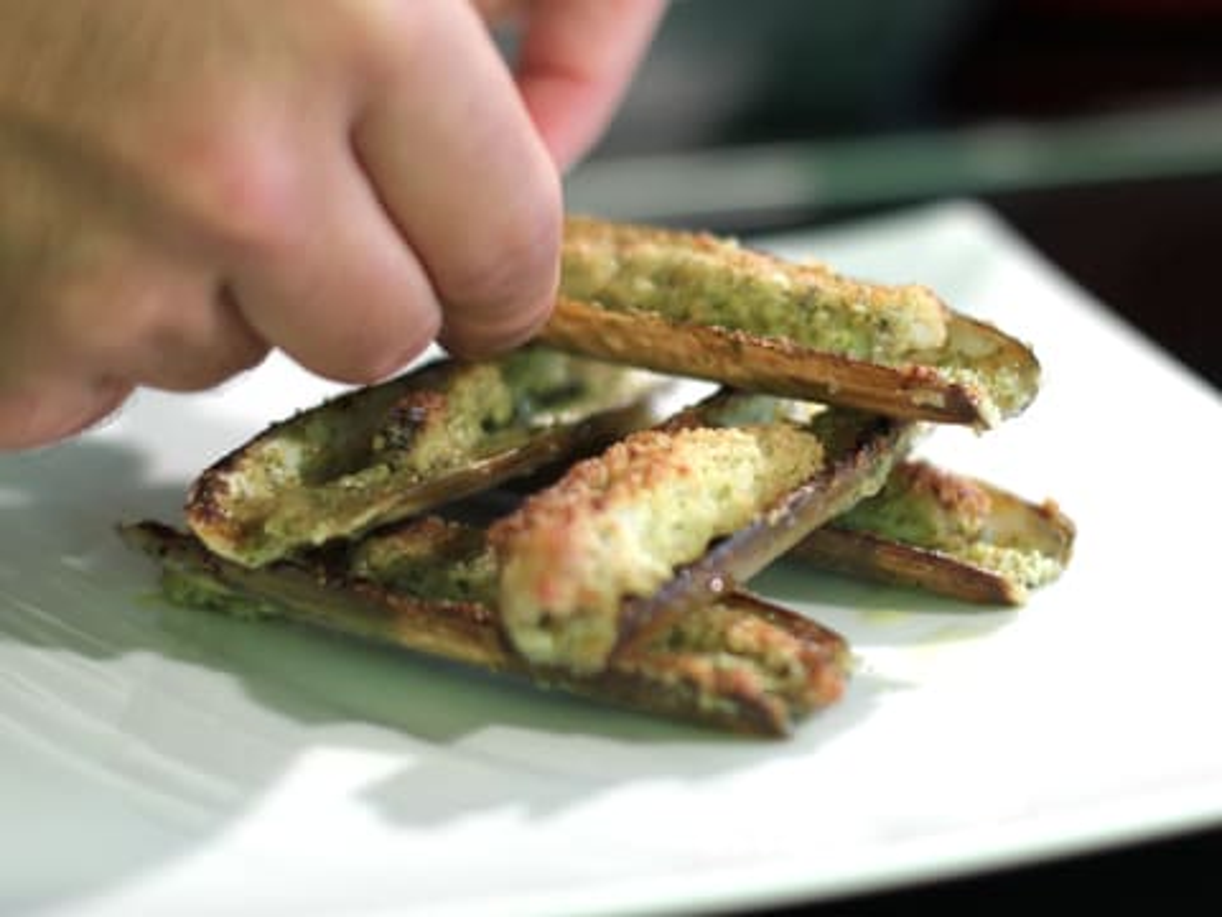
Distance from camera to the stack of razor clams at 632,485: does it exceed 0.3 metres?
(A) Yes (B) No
A
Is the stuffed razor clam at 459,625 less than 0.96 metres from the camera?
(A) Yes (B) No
A
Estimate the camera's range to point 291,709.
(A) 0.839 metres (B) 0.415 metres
B
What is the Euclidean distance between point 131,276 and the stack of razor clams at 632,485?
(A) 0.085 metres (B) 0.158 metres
A
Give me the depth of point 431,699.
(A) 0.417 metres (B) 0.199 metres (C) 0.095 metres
A
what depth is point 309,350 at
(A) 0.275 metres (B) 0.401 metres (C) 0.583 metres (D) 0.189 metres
B
